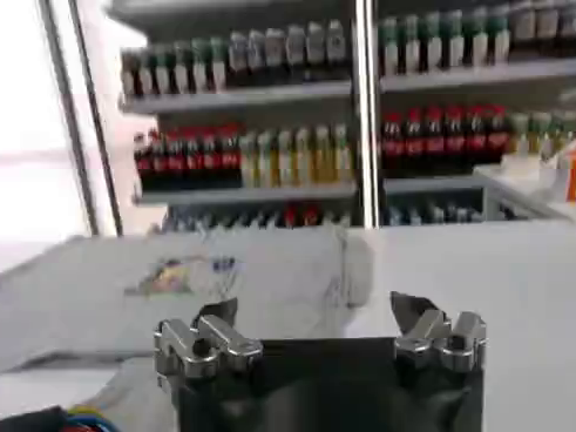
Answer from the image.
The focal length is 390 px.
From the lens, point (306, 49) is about 1.39 m away.
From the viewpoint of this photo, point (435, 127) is 1.34 m away.
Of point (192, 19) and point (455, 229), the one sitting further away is point (192, 19).
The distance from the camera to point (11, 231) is 2.50 m.
